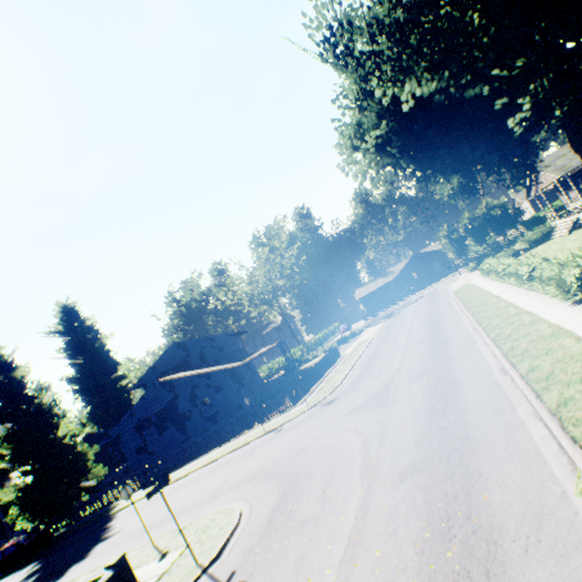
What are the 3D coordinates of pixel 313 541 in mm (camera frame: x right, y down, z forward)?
(512, 5319, 8899)

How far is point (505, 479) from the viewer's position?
6.99 metres

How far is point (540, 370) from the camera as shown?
10.1 m

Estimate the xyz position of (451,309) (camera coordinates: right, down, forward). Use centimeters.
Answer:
(1196, 139, 2979)

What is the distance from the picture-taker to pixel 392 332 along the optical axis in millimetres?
36640

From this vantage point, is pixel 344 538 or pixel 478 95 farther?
pixel 478 95

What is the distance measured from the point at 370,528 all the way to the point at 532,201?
82.5 meters

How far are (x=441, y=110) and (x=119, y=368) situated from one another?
57573 mm

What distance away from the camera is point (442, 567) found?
5.94 meters

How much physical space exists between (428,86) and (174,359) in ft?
127

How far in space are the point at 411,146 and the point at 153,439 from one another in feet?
119

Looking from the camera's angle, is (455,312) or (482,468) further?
(455,312)

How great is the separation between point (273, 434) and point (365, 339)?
23034mm

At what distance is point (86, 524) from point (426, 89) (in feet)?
109

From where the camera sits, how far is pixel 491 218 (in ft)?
167

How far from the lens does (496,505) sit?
6498mm

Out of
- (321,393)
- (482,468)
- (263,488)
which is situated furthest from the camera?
(321,393)

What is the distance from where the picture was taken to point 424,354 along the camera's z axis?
2023 centimetres

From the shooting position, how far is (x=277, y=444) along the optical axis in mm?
19707

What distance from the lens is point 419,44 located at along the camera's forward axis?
1341cm

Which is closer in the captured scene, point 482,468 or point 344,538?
point 482,468

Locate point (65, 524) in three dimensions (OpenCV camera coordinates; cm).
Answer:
(-1744, 1819, 3412)

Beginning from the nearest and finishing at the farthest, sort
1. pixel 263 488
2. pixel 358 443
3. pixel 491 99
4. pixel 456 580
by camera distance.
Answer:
1. pixel 456 580
2. pixel 358 443
3. pixel 263 488
4. pixel 491 99
